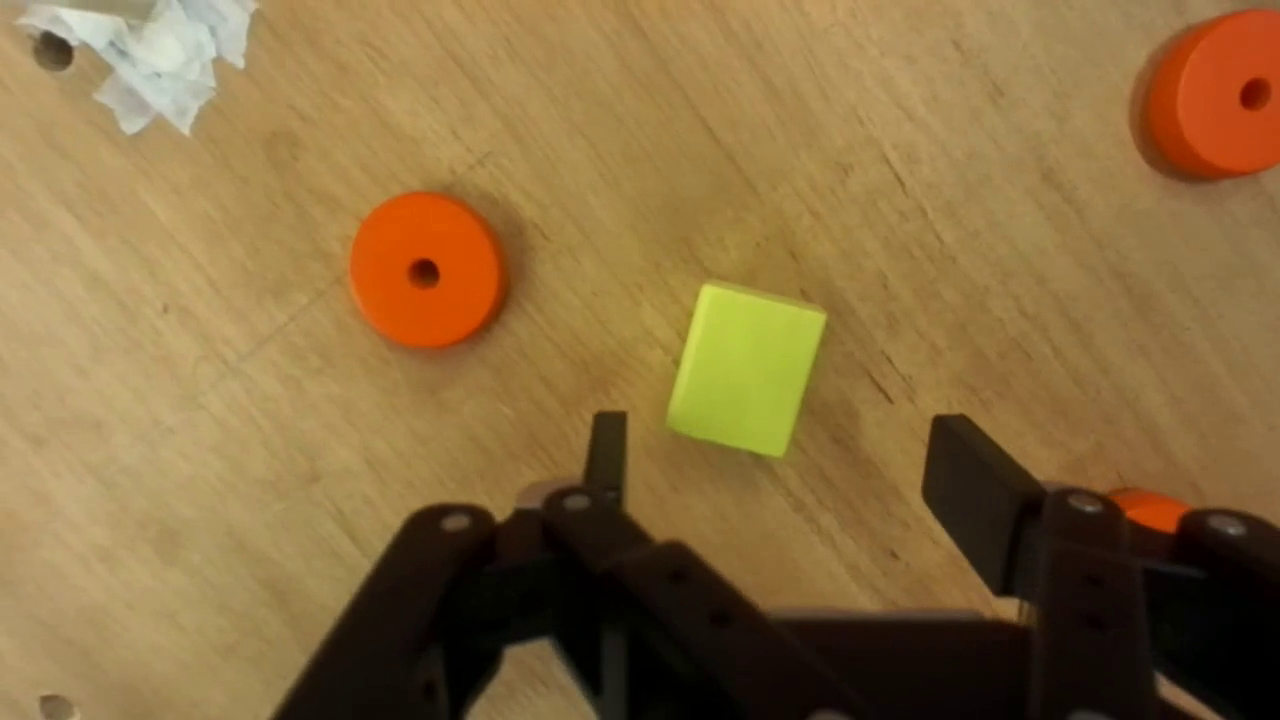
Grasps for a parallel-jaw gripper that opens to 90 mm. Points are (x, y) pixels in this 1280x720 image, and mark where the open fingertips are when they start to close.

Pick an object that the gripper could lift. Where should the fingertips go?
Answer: [[395, 148], [474, 381]]

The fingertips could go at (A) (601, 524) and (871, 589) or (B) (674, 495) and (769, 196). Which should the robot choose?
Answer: B

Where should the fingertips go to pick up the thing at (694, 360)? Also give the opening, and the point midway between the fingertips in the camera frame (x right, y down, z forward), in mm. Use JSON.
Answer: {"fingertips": [[632, 331], [830, 378]], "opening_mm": 51, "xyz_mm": [22, -2, 182]}

